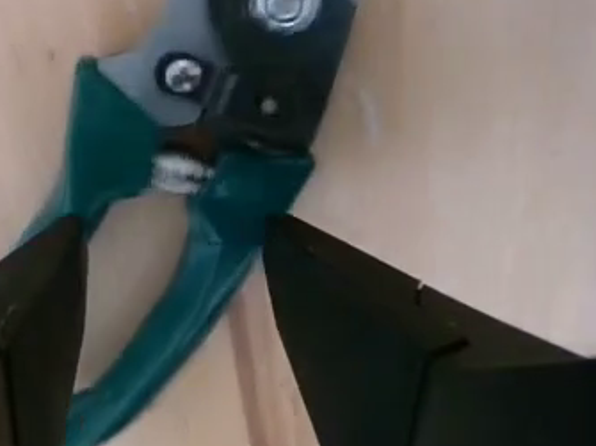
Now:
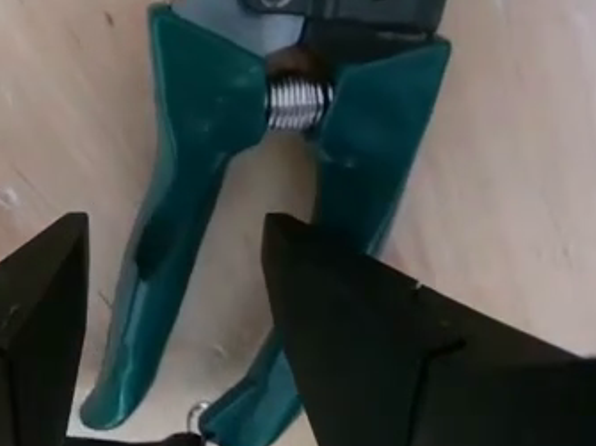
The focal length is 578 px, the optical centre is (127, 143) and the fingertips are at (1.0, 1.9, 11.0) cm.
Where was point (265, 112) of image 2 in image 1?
[151, 172]
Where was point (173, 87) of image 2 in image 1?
[79, 131]
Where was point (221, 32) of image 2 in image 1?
[131, 97]
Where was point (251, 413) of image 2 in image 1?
[84, 420]
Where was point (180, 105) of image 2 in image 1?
[82, 146]
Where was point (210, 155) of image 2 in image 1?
[95, 193]
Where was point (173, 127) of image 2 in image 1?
[70, 161]
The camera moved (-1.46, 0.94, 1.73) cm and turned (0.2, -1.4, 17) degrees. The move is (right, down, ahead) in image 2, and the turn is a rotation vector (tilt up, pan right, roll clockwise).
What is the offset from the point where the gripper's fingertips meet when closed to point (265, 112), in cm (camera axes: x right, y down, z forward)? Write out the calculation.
Match in image 1: (151, 172)
Lens distortion: small
With the camera's turn undone = (151, 172) rotated by (-0.2, 1.4, -17) degrees = (173, 164)
Shift in x = 173 − 265 = -92 px
Pixels from centre = 173 − 127 = 46 px
Depth = (focal length × move right − pixels from centre × move ahead) ÷ shift = (578 × (-1.46) − 46 × 1.73) ÷ (-92) = (-843.88 − 79.58) ÷ (-92) = -923.46 ÷ (-92) = 10.0 cm
Right of the camera = (x − centre x) × depth ÷ focal length = (265 − 127) × 10.0 ÷ 578 = 2.4 cm
Down from the camera = (y − centre y) × depth ÷ focal length = (112 − 143) × 10.0 ÷ 578 = -0.5 cm
Offset = (right, down, depth) − fingertips = (2.4, -0.5, 10.0) − (1.0, 1.9, 11.0) = (1.4, -2.4, -1.0) cm
Would closing now pinch that exact spot? no
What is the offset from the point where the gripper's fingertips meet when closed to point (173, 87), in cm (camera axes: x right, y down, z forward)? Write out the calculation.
Match in image 1: (79, 131)
Lens distortion: small
With the camera's turn undone = (79, 131) rotated by (-0.2, 1.4, -17) degrees = (92, 145)
Shift in x = 92 − 173 = -81 px
Pixels from centre = 92 − 127 = -35 px
Depth = (focal length × move right − pixels from centre × move ahead) ÷ shift = (578 × (-1.46) − (-35) × 1.73) ÷ (-81) = (-843.88 − (-60.55)) ÷ (-81) = -783.33 ÷ (-81) = 9.7 cm
Right of the camera = (x − centre x) × depth ÷ focal length = (173 − 127) × 9.7 ÷ 578 = 0.8 cm
Down from the camera = (y − centre y) × depth ÷ focal length = (87 − 143) × 9.7 ÷ 578 = -0.9 cm
Offset = (right, down, depth) − fingertips = (0.8, -0.9, 9.7) − (1.0, 1.9, 11.0) = (-0.2, -2.8, -1.3) cm
Would closing now pinch that exact spot? no
